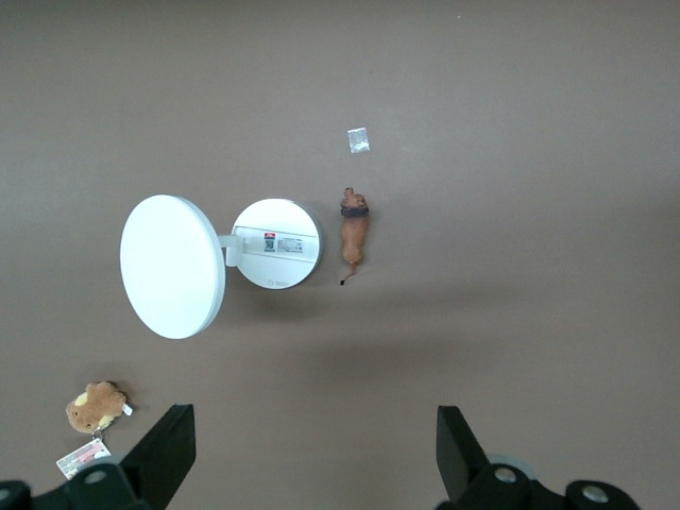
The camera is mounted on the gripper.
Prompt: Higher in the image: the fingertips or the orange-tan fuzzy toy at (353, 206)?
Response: The orange-tan fuzzy toy at (353, 206)

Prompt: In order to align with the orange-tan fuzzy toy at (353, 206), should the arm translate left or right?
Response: Right

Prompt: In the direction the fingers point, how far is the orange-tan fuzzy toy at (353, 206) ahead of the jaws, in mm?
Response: About 321 millimeters

